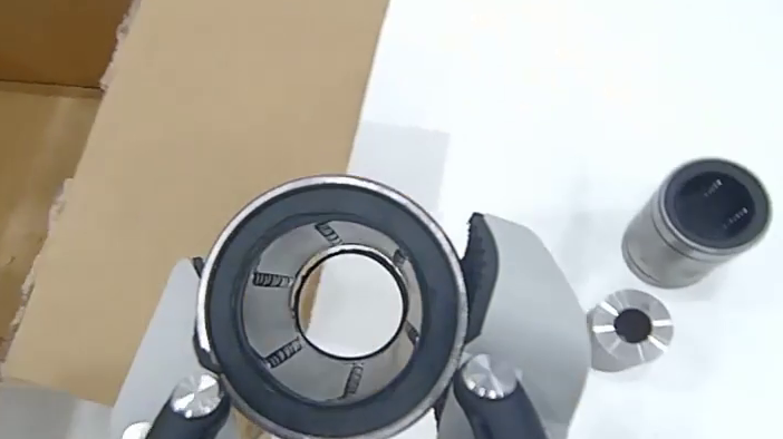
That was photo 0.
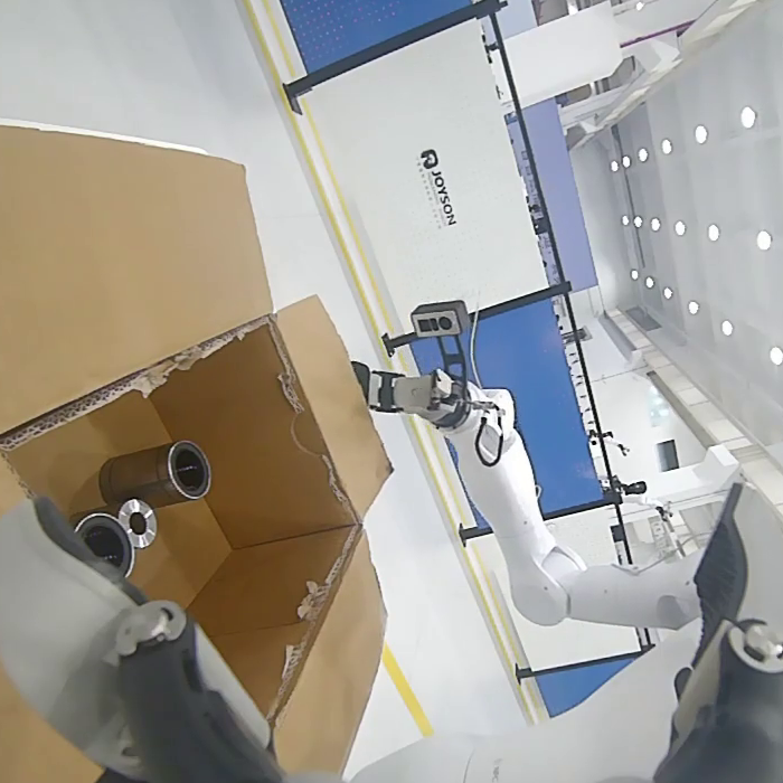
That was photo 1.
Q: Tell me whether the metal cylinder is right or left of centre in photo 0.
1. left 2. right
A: 2
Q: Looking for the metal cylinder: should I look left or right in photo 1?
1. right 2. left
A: 2
